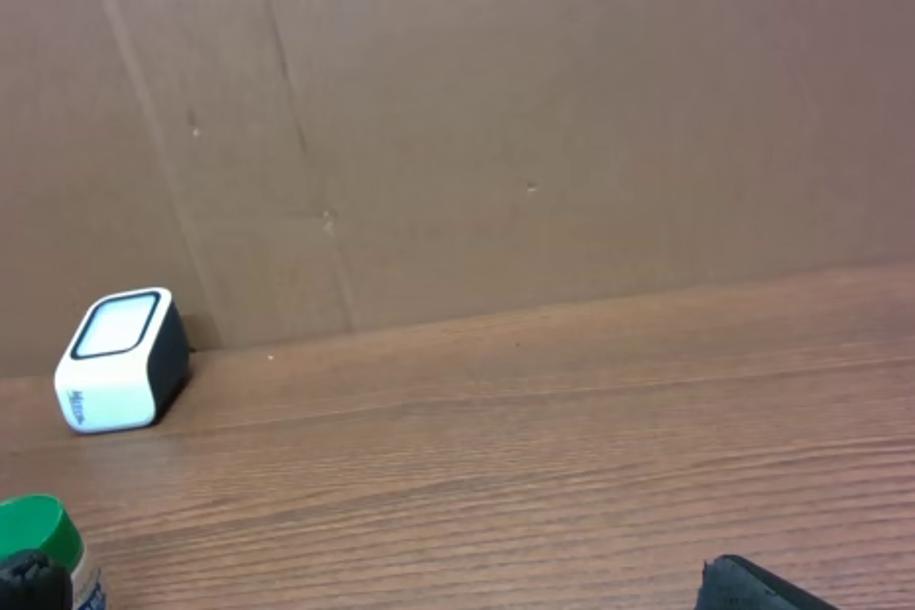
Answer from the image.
**Suppose a depth sensor's output is colored so far things are bright and near things are dark. Which of the white barcode scanner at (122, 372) or the jar shows up darker?**
The jar

**Of the two upright gridlines in a rule-of-thirds overlay, which one, left or right, is closer to the jar?**
Left

**If this photo were cut into a left photo and a right photo, which one, left or right, would the white barcode scanner mostly fit into?**
Left

